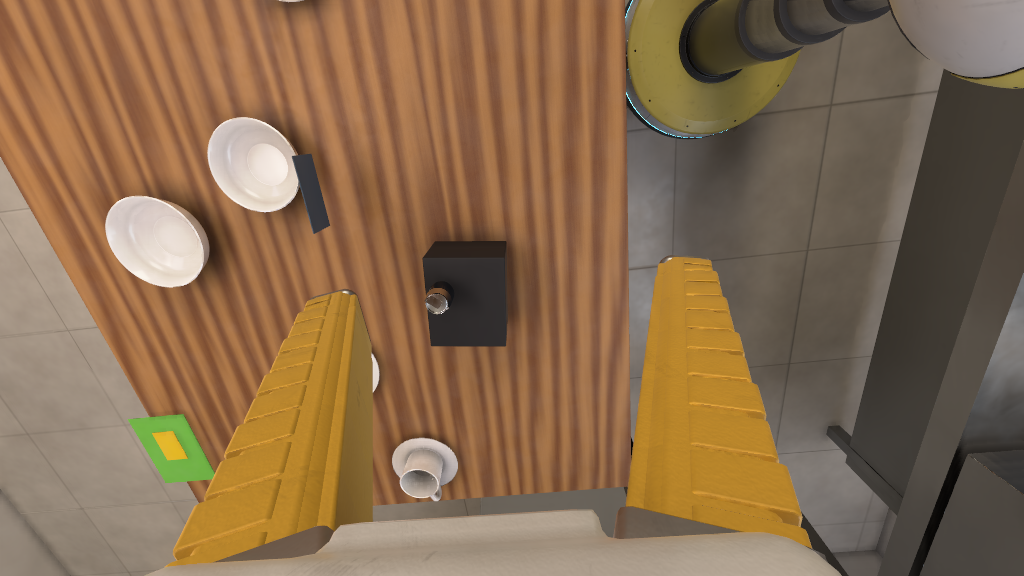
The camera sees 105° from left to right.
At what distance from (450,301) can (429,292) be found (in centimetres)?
3.4

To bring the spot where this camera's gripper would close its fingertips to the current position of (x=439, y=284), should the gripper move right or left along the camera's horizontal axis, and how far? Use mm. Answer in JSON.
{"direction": "left", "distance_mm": 110}

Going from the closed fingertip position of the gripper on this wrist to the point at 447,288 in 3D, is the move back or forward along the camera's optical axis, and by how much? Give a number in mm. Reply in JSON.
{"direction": "forward", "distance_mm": 439}

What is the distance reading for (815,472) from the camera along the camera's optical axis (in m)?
1.897

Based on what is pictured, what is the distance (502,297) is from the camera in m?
0.644

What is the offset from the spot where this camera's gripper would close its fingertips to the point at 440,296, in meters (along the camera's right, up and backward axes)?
(-0.104, -0.006, -0.420)

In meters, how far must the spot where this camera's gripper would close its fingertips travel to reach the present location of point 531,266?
0.564

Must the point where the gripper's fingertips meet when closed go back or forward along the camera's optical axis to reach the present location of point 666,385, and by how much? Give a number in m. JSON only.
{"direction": "back", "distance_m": 0.084}

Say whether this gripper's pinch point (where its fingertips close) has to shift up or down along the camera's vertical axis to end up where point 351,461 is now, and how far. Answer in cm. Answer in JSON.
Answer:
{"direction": "down", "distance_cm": 3.1}

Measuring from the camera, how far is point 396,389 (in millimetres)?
836

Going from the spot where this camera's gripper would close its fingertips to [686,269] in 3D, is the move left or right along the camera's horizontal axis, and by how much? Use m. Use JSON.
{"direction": "right", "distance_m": 0.063}

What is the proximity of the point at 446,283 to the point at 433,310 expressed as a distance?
4.9 cm

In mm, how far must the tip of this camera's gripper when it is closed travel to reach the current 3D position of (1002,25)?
502

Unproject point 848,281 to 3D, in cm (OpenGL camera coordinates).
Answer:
(130.1, 2.5, -153.3)

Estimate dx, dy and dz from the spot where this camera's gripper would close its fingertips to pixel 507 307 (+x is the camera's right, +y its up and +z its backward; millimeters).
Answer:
(-7, -31, -587)

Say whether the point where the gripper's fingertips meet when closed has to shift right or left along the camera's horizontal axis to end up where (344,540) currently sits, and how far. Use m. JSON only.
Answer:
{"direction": "left", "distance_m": 0.021}

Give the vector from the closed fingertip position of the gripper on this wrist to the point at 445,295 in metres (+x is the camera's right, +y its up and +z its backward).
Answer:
(-0.097, -0.005, -0.424)

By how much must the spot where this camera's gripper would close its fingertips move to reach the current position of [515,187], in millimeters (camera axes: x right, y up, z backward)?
(8, 178, -508)

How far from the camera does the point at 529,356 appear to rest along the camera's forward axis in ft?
2.628
